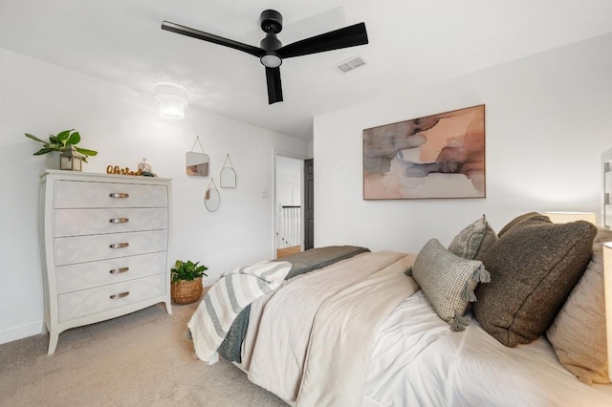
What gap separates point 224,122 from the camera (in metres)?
3.59

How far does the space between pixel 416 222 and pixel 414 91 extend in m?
1.43

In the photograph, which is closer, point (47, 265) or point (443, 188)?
point (47, 265)

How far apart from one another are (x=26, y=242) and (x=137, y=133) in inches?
54.2

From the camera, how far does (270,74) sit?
75.4 inches

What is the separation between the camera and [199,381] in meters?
1.54

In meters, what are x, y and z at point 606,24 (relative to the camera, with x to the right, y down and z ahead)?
(2.15, -1.28, 1.79)

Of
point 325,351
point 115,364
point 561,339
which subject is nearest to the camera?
point 561,339

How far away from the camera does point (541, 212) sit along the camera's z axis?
208 centimetres

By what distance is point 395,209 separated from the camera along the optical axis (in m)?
2.90

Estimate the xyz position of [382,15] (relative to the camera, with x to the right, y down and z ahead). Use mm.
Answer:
(520, -1269, 1693)

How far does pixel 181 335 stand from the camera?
208cm

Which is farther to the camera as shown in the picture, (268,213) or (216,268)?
(268,213)

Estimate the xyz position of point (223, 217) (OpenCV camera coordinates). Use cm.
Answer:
(-119, 20, 360)

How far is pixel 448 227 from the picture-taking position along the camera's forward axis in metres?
2.54

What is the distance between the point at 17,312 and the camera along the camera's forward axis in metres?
2.07

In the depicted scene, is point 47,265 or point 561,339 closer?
point 561,339

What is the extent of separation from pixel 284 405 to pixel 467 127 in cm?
269

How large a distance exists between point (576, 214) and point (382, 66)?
6.14ft

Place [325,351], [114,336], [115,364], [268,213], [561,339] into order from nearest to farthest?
[561,339], [325,351], [115,364], [114,336], [268,213]

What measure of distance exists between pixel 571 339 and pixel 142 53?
3.06 metres

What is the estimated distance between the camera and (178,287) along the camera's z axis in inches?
107

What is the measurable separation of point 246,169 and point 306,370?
3203 millimetres
